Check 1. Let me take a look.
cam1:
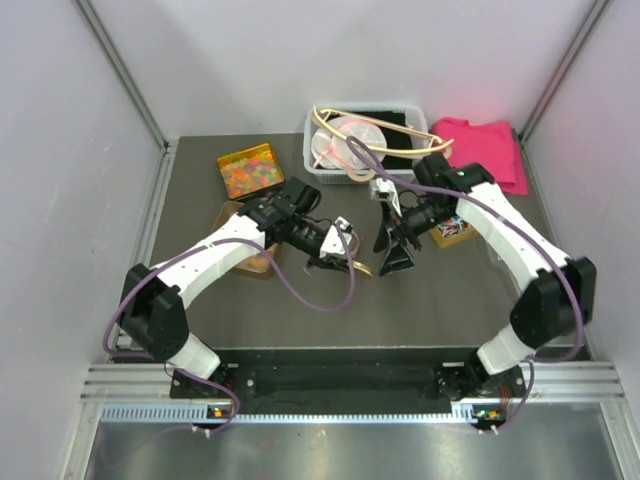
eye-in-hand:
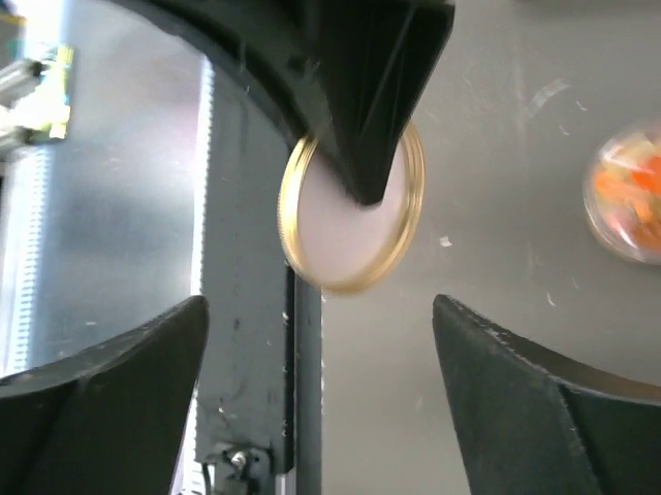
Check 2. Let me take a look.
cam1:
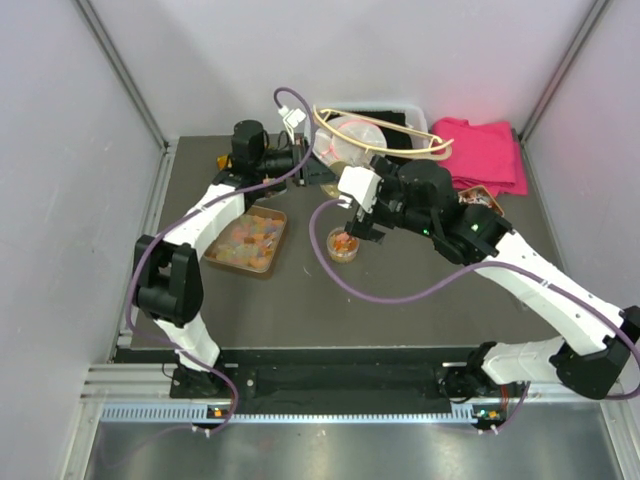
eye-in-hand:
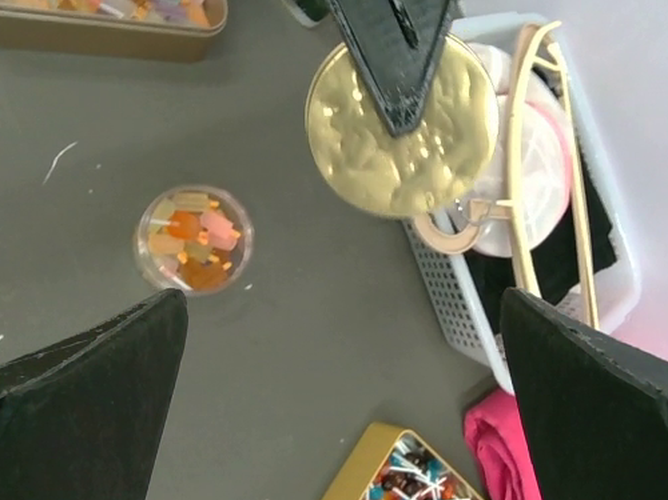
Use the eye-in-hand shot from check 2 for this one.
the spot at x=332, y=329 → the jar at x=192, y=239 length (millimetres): 164
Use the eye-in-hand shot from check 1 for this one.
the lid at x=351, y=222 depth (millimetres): 172
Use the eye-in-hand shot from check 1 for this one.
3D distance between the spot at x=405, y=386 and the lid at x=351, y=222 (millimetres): 218
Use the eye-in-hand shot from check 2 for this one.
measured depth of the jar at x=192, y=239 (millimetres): 410
